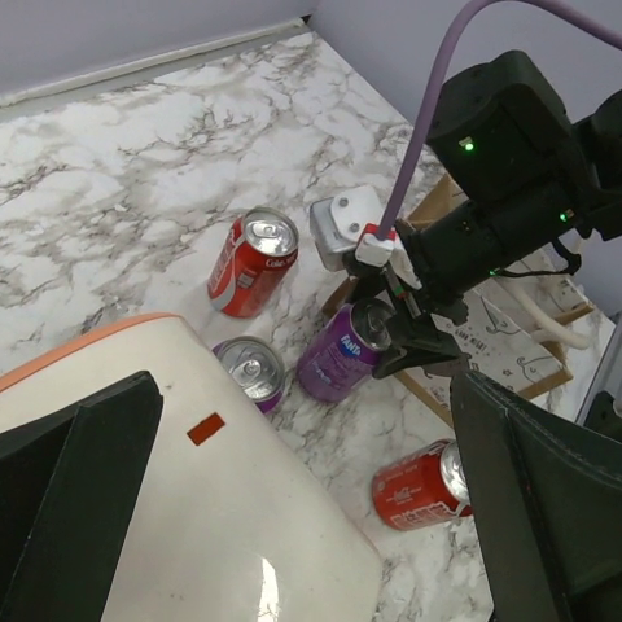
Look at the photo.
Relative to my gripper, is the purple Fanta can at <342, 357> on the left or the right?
right

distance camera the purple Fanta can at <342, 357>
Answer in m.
about 0.447 metres

